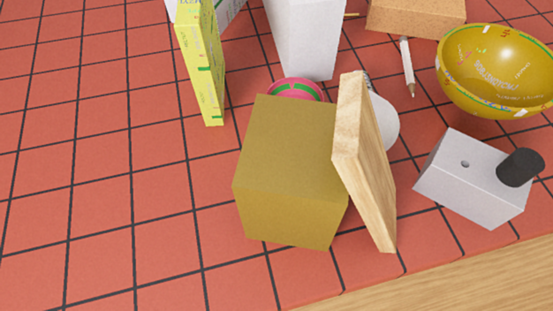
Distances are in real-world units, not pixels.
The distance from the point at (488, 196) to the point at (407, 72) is 16.9 centimeters.
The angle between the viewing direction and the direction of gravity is 31 degrees.
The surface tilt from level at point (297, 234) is 90 degrees.
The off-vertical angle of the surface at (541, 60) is 16 degrees.
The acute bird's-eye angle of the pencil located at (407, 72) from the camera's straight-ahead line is 5 degrees.
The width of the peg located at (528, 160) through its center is 2.2 centimeters.
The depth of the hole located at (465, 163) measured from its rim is 0.6 centimeters.
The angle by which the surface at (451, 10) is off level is 0 degrees.
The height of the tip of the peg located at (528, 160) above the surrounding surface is 2.3 centimeters.
